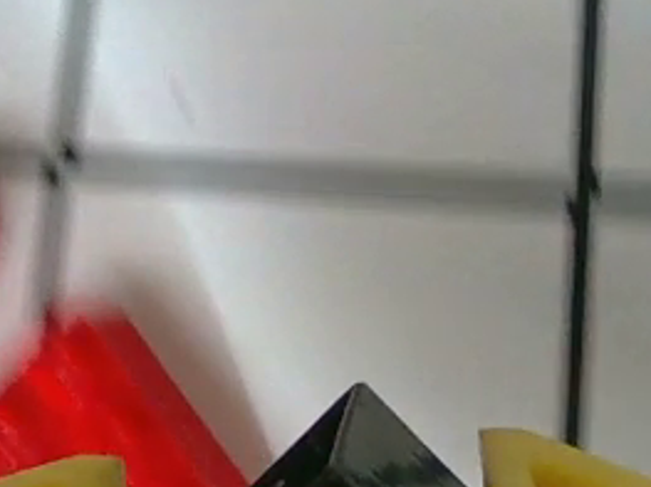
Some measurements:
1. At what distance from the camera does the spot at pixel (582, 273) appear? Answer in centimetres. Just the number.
17.0
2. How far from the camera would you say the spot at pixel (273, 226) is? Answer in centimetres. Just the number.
18.2
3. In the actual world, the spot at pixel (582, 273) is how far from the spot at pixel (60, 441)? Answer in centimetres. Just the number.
9.2
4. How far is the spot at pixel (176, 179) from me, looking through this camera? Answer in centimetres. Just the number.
18.7
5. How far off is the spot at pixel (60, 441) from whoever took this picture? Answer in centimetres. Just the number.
16.6
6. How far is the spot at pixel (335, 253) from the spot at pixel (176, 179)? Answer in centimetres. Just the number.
3.4
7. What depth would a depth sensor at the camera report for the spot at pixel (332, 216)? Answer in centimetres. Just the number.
18.0
